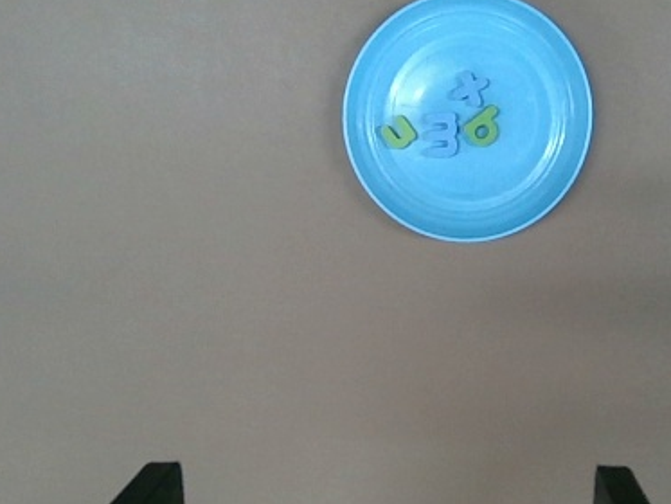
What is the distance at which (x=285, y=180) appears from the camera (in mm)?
607

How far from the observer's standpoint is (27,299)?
665 mm

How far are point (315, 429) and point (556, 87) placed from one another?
37.0cm

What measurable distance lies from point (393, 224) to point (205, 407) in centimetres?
24.4

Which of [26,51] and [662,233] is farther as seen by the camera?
[26,51]

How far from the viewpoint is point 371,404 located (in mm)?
638

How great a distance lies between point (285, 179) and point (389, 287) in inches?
5.09

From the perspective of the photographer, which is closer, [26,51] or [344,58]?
[344,58]

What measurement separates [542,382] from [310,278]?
0.746 feet

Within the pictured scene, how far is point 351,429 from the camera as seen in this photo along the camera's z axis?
0.646 m

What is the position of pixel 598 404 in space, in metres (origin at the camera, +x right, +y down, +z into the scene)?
(0.237, 0.138, 0.607)

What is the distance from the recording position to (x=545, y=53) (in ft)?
1.763

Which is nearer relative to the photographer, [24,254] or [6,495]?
[24,254]

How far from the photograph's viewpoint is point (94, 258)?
0.647 metres

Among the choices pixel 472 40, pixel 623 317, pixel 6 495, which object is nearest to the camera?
pixel 472 40

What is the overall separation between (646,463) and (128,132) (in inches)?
21.54

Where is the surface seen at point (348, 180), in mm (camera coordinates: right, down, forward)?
(12, -61, 599)

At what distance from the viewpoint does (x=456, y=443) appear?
63.4cm

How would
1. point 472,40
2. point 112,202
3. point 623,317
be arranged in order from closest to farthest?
point 472,40 → point 623,317 → point 112,202

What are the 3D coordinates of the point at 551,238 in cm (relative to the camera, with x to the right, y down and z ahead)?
(18.6, -1.2, 58.2)

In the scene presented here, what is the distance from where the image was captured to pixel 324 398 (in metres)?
0.644

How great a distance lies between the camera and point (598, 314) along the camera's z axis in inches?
23.22

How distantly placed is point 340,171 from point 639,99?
0.257 metres
